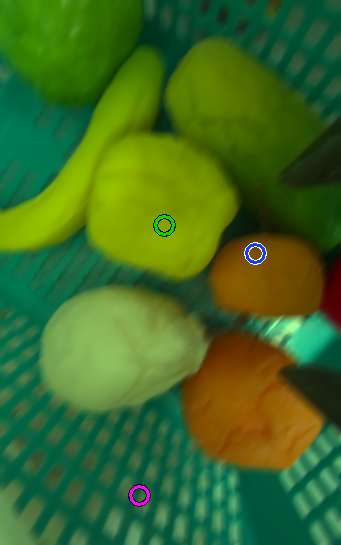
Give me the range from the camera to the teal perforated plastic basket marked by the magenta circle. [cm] 11.3 cm.
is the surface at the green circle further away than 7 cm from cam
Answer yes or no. Yes.
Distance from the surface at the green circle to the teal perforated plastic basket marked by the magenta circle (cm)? 13.2 cm.
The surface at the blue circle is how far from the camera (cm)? 11.2 cm.
